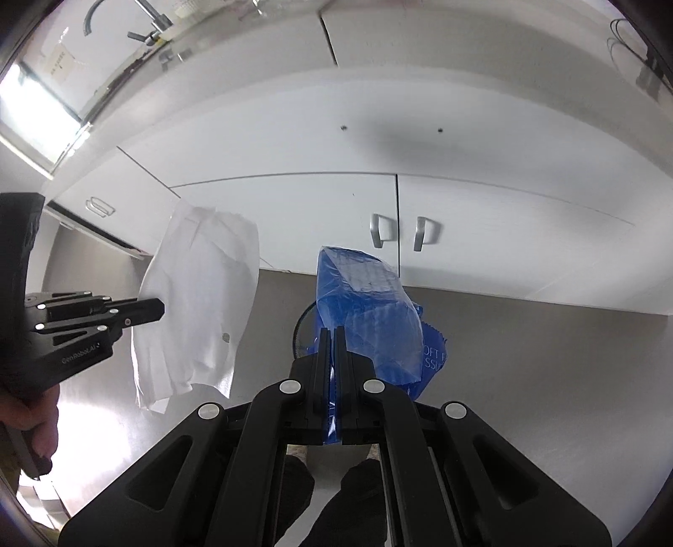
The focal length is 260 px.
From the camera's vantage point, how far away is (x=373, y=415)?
72 millimetres

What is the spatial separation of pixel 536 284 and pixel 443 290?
0.289m

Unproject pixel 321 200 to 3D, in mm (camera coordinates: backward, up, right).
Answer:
(-379, 113, -21)

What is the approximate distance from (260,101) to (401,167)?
16.9cm

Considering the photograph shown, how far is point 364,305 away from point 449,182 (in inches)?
8.59

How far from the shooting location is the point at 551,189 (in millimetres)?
216

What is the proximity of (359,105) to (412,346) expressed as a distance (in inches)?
7.90

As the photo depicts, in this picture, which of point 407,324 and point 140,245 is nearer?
point 407,324

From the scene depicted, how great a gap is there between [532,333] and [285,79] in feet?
2.985

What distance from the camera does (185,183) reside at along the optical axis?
0.373m

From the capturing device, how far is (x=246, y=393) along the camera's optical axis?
82.2 cm

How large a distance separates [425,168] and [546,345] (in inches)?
30.87

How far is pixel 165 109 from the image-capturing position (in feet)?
0.578

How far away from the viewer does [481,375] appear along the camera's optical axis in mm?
666

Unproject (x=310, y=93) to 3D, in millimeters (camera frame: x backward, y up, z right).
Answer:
(-181, 155, -22)

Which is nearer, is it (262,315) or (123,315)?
(123,315)

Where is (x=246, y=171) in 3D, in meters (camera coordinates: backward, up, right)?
(-0.328, 0.147, -0.125)

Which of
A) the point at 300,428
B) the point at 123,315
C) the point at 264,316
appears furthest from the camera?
the point at 264,316

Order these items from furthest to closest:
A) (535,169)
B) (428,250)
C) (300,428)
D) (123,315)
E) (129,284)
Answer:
(129,284) > (428,250) > (535,169) > (123,315) > (300,428)

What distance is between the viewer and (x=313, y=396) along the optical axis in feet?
0.258

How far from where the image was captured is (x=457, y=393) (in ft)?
2.200

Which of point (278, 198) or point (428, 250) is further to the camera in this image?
point (428, 250)

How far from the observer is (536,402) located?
582mm
